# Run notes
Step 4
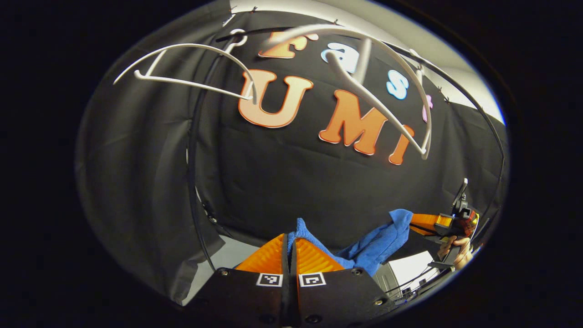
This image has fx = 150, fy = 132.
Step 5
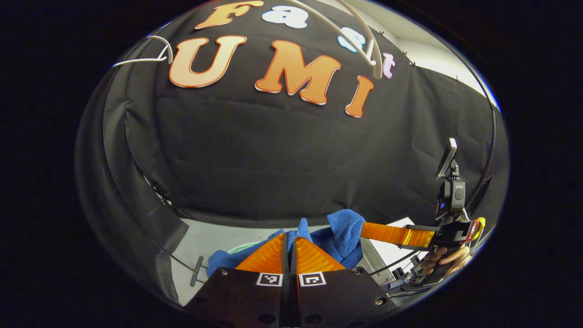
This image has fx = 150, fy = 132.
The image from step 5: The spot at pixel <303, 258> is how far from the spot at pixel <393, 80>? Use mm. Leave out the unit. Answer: 924
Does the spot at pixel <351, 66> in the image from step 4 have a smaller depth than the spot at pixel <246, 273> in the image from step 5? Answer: no
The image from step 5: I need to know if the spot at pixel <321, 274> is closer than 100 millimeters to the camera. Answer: yes
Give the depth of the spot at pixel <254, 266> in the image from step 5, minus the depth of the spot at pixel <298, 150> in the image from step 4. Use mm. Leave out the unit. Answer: -602
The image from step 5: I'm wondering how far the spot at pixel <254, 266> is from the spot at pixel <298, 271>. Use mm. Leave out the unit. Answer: 29
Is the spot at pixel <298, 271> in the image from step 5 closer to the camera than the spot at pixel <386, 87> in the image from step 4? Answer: yes
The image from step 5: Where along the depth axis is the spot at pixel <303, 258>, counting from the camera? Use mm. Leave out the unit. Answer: 87
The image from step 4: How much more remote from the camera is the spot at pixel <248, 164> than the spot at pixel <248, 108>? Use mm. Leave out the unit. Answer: 123
